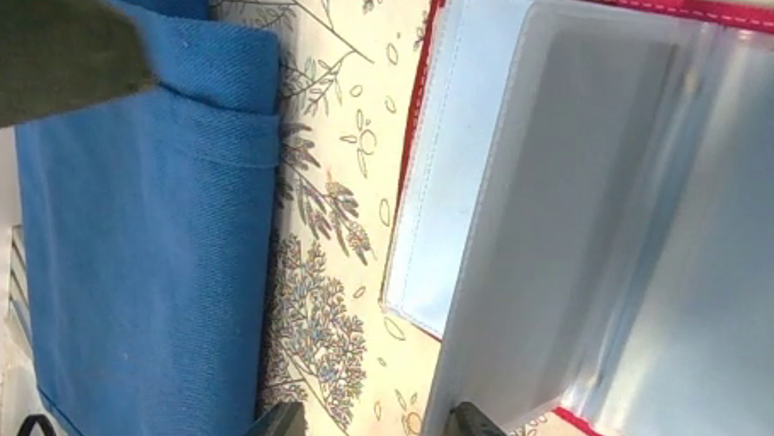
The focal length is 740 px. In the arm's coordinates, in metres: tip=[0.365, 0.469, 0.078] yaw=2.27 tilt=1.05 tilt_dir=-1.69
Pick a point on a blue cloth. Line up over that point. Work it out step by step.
Blue cloth: pixel (147, 169)
Going straight down, the gripper lands at: (554, 367)
Error right in the image ≈ -0.190 m
Error up in the image ≈ 0.052 m
Image right, in the arm's axes = (cos(yaw), sin(yaw)) = (cos(2.27), sin(2.27)) = (-0.644, 0.765)
Image up, in the arm's axes = (-sin(yaw), cos(yaw)) = (-0.765, -0.644)
Move = error right * image right + error up * image up = -0.190 * (-0.644, 0.765) + 0.052 * (-0.765, -0.644) = (0.083, -0.179) m
New position = tip + move = (0.365, 0.469) + (0.083, -0.179) = (0.448, 0.290) m
Length of the move = sqrt(0.083^2 + (-0.179)^2) = 0.197 m
Lined up to begin with (within 0.02 m)? 0.197 >= 0.02, so no
